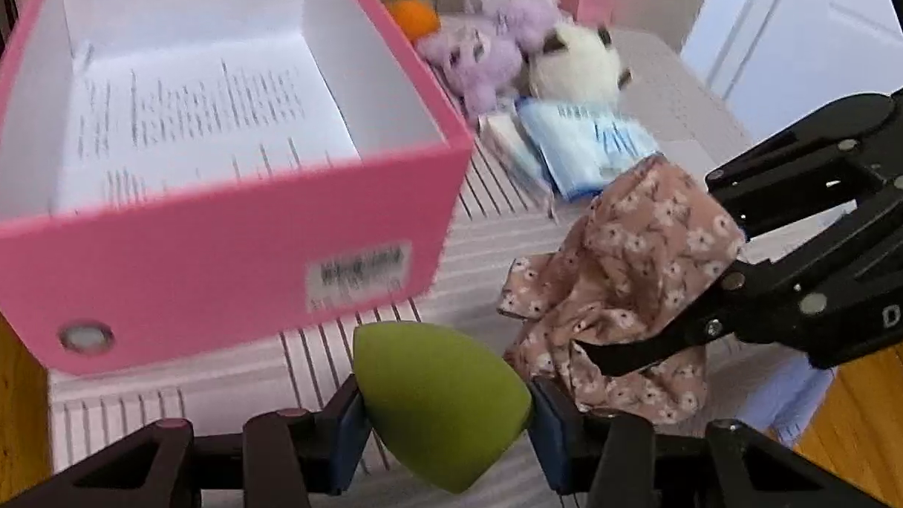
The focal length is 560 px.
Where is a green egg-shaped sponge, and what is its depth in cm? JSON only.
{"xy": [446, 404], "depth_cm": 13.3}
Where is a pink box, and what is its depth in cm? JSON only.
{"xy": [215, 149], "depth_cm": 33.6}
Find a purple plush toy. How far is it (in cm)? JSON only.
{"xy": [475, 59], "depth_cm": 39.7}
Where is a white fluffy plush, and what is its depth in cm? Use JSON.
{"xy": [578, 65], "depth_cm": 38.6}
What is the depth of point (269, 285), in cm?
22.9
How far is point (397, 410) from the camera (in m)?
0.135
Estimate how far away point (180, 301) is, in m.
0.212
